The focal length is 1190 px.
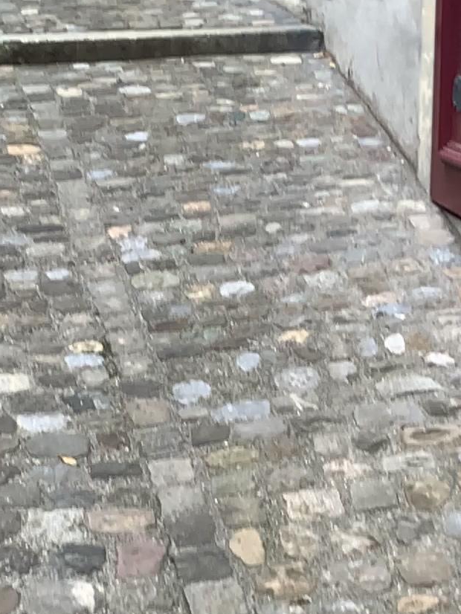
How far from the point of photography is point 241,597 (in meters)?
1.86

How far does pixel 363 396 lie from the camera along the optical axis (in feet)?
7.75

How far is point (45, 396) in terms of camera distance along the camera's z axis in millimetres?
2396

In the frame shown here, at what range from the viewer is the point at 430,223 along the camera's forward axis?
3169 mm

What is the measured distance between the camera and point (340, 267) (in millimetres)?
2924

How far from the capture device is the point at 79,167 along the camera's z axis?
3618mm

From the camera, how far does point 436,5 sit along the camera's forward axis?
3.20m

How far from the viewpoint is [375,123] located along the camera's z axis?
394 cm

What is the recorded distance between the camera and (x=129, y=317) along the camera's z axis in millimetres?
2714
